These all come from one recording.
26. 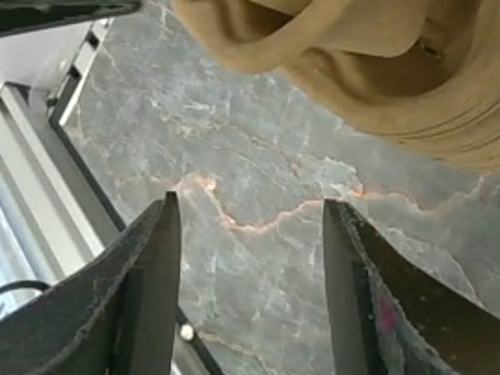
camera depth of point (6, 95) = 56.3 cm
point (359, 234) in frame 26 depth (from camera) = 12.2 cm
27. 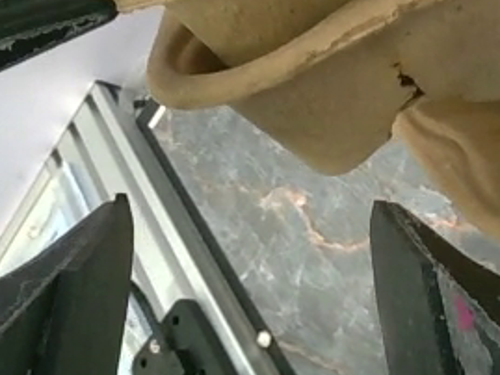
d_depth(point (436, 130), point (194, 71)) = 8.9 cm
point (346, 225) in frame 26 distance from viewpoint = 12.7 cm
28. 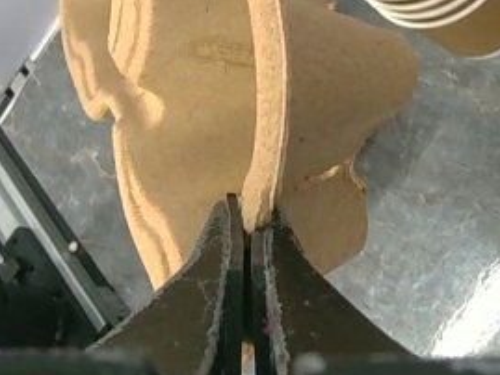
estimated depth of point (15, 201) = 71.3 cm
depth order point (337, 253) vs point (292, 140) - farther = Point (337, 253)
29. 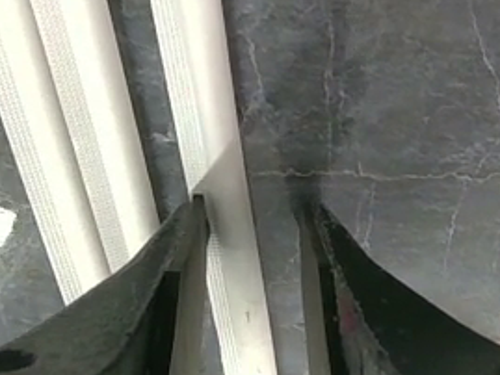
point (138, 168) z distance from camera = 14.4 cm
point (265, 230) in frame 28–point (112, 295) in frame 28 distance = 50.6 cm
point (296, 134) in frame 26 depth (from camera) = 36.0 cm
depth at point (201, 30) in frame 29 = 12.6 cm
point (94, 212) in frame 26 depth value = 47.0 cm
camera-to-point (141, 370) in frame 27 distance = 47.1 cm
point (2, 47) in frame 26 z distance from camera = 54.8 cm
